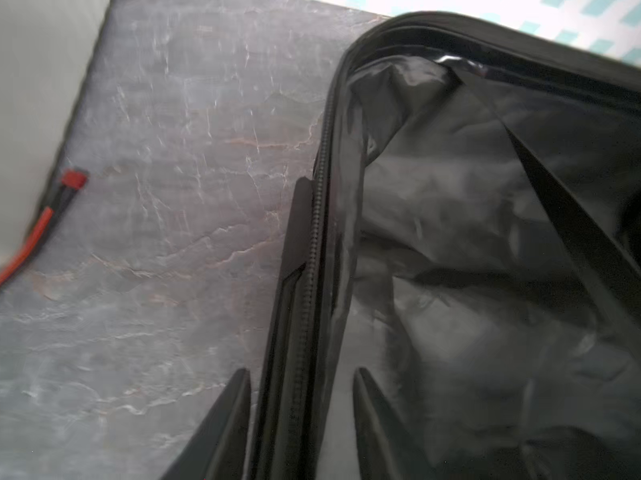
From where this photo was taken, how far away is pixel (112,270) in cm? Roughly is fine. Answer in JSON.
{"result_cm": 18}
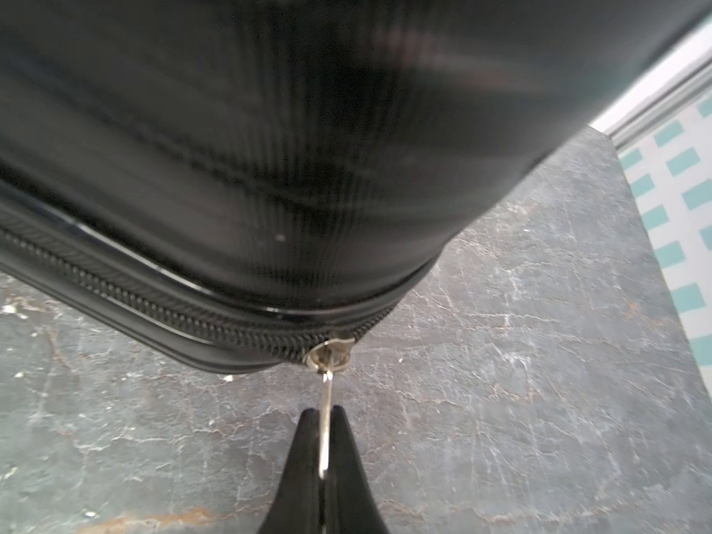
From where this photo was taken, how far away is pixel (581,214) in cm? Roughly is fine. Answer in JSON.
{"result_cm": 40}
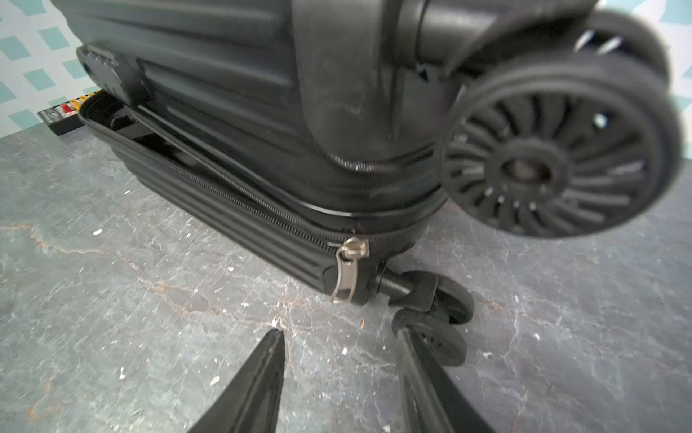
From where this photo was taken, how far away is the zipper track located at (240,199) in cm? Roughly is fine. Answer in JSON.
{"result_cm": 16}
